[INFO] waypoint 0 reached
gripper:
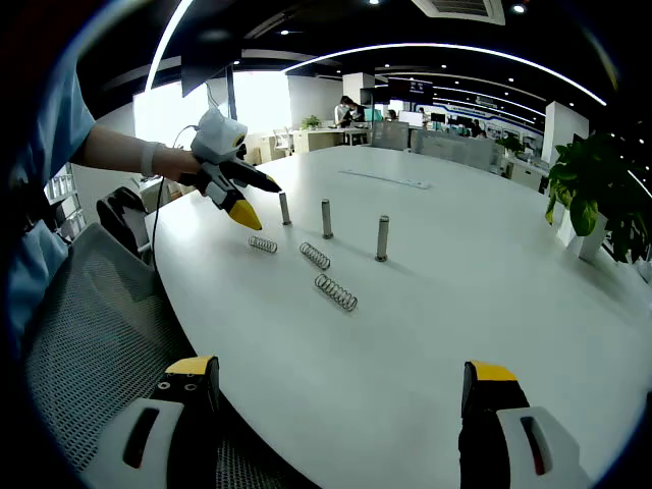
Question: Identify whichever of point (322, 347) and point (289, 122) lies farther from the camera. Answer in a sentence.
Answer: Looking at point (322, 347) and point (289, 122), the one further back is point (289, 122).

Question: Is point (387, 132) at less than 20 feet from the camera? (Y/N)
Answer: Y

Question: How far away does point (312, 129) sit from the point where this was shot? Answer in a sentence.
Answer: The camera is separated from point (312, 129) by 12.2 feet.

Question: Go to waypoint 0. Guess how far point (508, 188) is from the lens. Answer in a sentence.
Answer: The estimated depth of point (508, 188) from the camera is 1.9 feet.

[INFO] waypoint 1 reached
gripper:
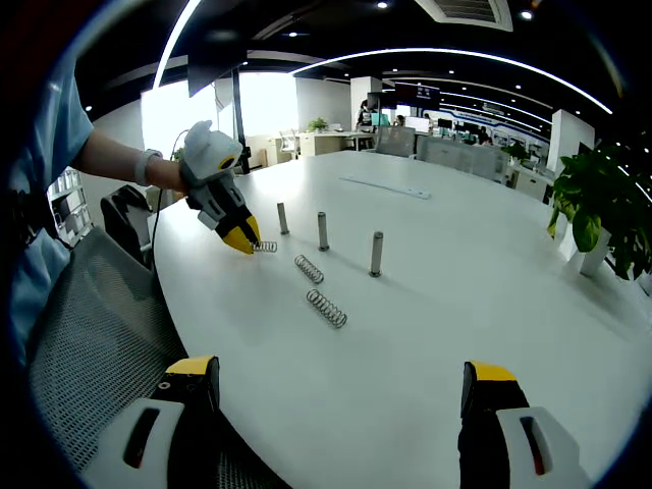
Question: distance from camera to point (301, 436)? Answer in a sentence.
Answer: The z-distance from the camera to point (301, 436) is 0.4 feet.

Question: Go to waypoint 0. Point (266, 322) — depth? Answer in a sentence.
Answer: Looking through the camera, point (266, 322) is about 0.7 feet away.

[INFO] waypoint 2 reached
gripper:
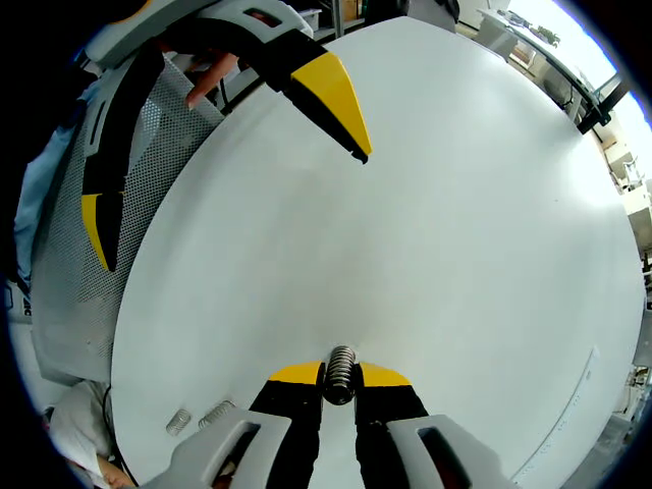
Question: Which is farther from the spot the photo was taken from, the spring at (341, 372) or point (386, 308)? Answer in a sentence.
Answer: Of the spring at (341, 372) and point (386, 308), the more remote from the camera is point (386, 308).

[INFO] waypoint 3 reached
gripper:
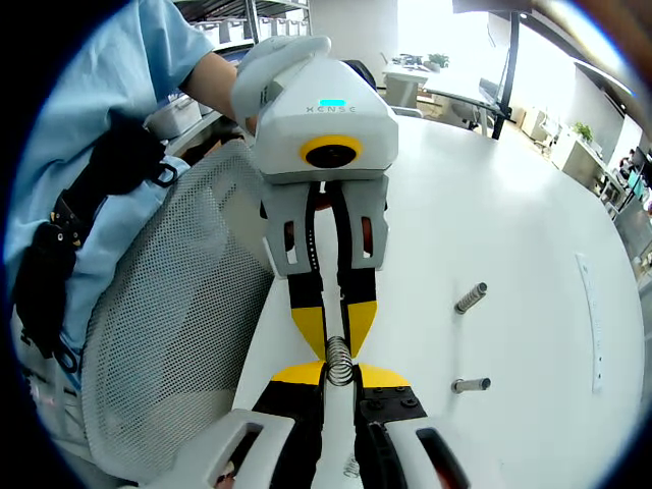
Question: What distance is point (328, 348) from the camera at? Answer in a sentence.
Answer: The estimated depth of point (328, 348) from the camera is 0.4 feet.

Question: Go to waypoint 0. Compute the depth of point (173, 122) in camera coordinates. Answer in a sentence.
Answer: The distance between the camera and point (173, 122) comes out to 8.1 feet.

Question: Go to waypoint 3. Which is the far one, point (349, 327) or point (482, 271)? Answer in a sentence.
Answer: For point (349, 327) versus point (482, 271), the deeper object is point (482, 271).

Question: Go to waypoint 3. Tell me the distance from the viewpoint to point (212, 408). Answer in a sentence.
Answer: Point (212, 408) is at a depth of 0.6 feet.

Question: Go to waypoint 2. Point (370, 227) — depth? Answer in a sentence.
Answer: Relative to the camera, point (370, 227) sits at a depth of 0.5 feet.

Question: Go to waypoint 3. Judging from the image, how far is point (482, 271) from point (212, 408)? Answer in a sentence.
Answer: distance from point (482, 271) to point (212, 408) is roughly 1.3 feet

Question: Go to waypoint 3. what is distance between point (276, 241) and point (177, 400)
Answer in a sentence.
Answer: Between point (276, 241) and point (177, 400), the distance is 0.7 feet.

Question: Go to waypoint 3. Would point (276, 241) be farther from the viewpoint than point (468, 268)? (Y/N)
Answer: N

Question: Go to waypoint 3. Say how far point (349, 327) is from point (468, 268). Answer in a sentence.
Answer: The segment joining point (349, 327) and point (468, 268) has a length of 0.7 feet.

